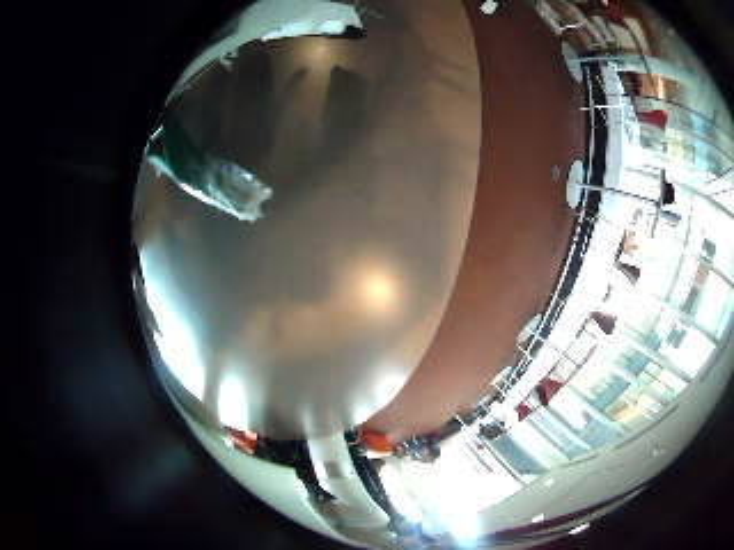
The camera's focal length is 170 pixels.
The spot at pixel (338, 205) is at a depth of 7.0 centimetres.
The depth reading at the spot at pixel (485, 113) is 87.2 centimetres.
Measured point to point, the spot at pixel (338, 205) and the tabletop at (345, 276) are 3.7 centimetres apart.
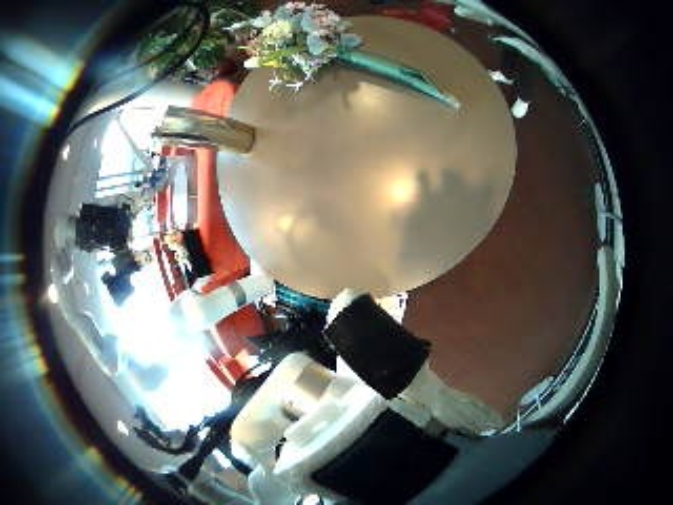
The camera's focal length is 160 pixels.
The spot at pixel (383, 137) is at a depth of 25.5 centimetres.
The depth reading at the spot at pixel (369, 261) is 32.4 centimetres.
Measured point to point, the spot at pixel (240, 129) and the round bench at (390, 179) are 43.1 centimetres apart.
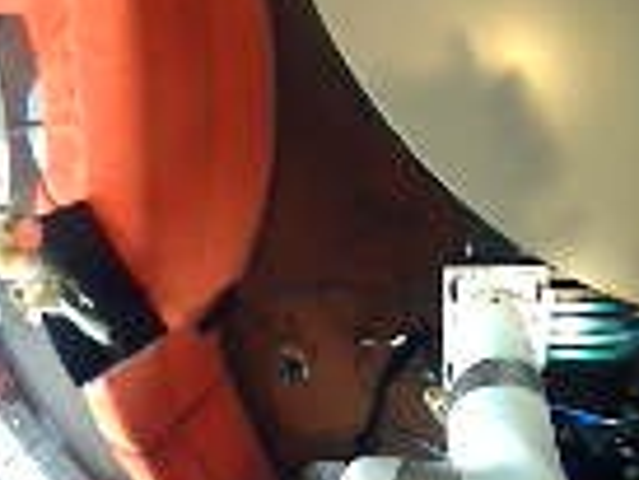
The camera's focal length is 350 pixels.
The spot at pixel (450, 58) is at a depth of 28.6 centimetres.
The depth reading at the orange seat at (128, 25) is 53.2 centimetres.
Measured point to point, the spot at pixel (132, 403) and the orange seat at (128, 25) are 112.7 centimetres apart.
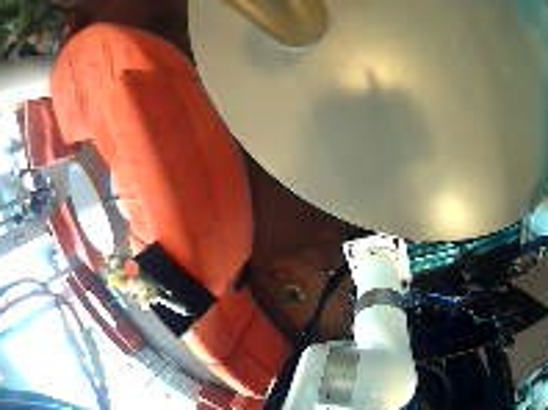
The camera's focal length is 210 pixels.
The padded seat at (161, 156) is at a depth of 67.2 centimetres.
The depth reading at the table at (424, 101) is 25.0 centimetres.
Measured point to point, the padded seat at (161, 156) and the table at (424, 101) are 76.3 centimetres apart.
